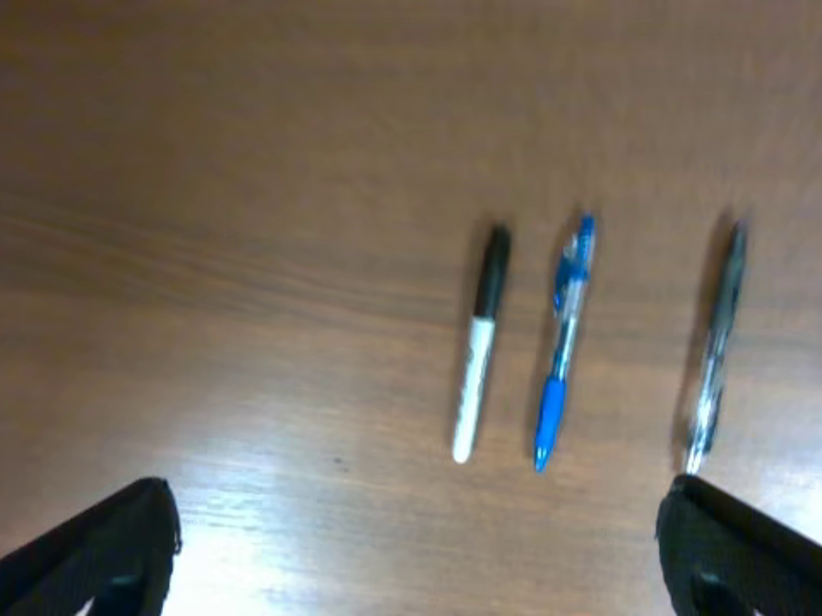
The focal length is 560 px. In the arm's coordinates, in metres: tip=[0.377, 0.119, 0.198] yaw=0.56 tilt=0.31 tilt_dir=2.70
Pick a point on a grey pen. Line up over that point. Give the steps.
Grey pen: pixel (702, 428)
Going straight down, the gripper lands at: (492, 298)
Offset right in the picture ≈ 0.112 m
Offset up in the picture ≈ -0.066 m
Picture right, in the arm's axes = (cos(yaw), sin(yaw)) = (cos(0.56), sin(0.56)) = (0.847, 0.531)
Picture up, in the arm's axes = (-sin(yaw), cos(yaw)) = (-0.531, 0.847)
Move = offset right * picture right + offset up * picture up = 0.112 * (0.847, 0.531) + (-0.066) * (-0.531, 0.847) = (0.130, 0.004) m
Goal = tip + move = (0.377, 0.119) + (0.130, 0.004) = (0.507, 0.123) m
Length of the move = sqrt(0.130^2 + 0.004^2) = 0.130 m
Lined up already (within 0.02 m)? 0.130 >= 0.02, so no
